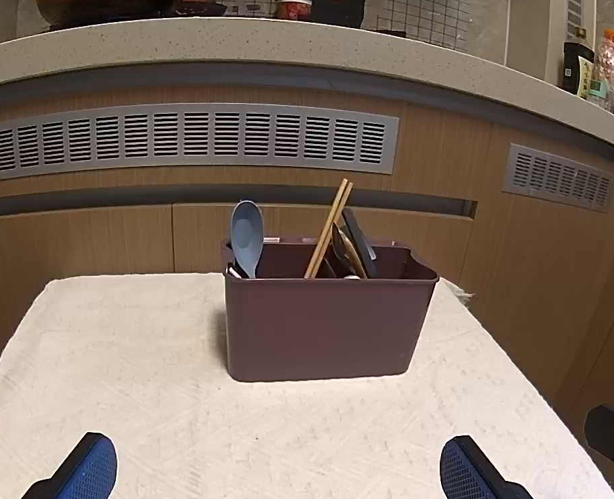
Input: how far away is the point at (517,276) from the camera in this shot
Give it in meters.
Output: 0.666 m
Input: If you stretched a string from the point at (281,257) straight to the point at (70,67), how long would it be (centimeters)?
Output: 33.9 cm
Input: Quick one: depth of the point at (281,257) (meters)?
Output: 0.391 m
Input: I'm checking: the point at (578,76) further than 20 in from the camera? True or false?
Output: True
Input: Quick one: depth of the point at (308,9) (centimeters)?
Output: 88.3 cm
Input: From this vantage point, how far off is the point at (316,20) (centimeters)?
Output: 96.1 cm
